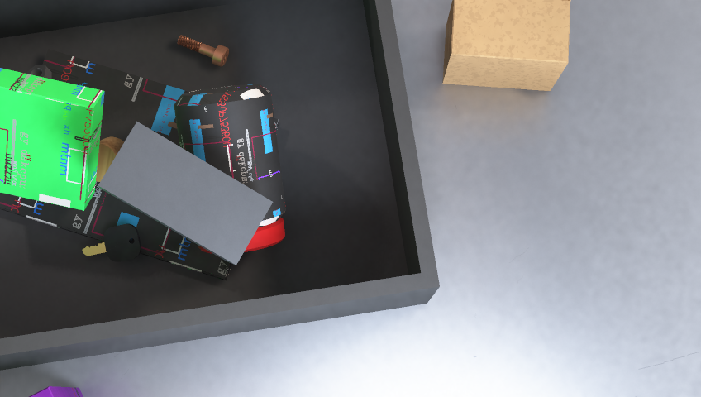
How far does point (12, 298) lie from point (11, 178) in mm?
100

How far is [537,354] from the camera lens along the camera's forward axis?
787 mm

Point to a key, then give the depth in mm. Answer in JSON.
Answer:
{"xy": [117, 243], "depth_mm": 785}

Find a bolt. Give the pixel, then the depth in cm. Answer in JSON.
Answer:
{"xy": [206, 50], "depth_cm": 81.4}

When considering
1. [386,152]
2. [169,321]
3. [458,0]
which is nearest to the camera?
[169,321]

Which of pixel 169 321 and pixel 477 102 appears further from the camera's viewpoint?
pixel 477 102

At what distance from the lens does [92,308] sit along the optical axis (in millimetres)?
791

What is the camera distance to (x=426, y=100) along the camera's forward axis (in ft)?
2.70

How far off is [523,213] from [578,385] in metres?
0.13

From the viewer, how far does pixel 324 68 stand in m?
0.82

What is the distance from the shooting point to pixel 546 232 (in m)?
0.80

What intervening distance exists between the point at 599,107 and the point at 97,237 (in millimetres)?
387

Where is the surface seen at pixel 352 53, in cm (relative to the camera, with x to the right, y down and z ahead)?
(0.2, -11.1, 82.6)

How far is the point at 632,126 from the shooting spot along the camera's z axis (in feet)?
2.68

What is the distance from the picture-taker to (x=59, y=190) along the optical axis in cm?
74.7

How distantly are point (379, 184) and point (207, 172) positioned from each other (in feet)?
0.59

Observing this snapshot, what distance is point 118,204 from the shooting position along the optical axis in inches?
31.26

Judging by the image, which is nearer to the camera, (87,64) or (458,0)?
(458,0)

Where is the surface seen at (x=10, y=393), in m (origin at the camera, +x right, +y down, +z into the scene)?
(-0.246, 0.141, 0.783)
